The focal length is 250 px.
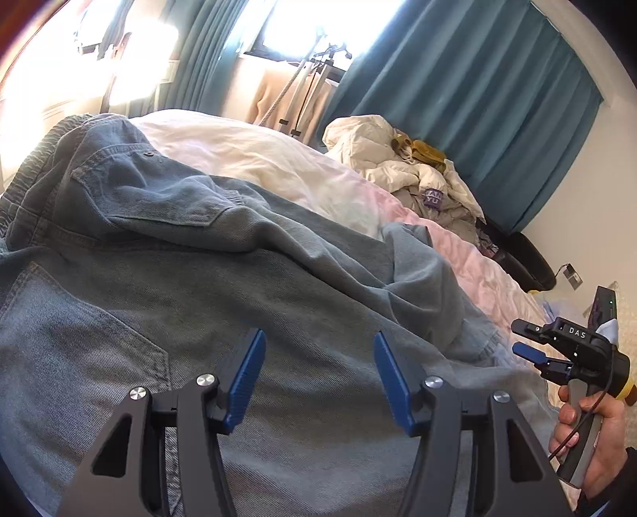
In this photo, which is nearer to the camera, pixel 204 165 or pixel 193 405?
pixel 193 405

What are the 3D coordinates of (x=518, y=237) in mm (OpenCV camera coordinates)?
(1554, -269, 1403)

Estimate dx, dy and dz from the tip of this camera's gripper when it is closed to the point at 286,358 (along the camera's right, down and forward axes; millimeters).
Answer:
(-21, 23, 24)

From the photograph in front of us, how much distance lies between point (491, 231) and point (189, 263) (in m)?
1.928

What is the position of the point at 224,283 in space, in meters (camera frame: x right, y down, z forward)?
(-0.066, 0.008, 0.163)

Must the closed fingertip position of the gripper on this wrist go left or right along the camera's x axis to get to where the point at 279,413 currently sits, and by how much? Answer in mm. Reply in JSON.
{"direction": "left", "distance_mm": 24}

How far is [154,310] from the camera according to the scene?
132mm

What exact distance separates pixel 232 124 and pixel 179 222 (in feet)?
1.138

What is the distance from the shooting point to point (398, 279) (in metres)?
0.278

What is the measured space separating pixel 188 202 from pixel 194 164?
173 millimetres

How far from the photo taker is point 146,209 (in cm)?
13.6

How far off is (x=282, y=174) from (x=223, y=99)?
133.6 centimetres

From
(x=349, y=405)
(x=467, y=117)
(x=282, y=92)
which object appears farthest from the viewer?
(x=467, y=117)

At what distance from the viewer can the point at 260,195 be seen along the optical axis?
0.266m

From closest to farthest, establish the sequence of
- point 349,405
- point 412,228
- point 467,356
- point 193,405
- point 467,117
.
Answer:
point 193,405 → point 349,405 → point 467,356 → point 412,228 → point 467,117

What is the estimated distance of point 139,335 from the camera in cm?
11.6

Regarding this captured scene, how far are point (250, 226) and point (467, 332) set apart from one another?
0.313 m

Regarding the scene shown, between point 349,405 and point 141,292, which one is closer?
point 141,292

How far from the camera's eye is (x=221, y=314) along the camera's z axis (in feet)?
0.507

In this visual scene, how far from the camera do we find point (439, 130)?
3.728 ft

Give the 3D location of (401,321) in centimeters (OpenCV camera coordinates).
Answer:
(8.0, 4.8, 22.3)

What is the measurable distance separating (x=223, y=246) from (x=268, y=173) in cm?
19.3

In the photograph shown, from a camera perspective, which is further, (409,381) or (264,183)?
(264,183)

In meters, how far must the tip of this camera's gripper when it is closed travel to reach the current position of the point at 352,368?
0.054

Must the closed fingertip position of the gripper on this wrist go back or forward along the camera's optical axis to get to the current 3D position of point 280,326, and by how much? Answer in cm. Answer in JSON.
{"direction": "forward", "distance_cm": 3.0}

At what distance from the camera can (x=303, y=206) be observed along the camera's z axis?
0.991 ft

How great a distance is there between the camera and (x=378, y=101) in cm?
107.3
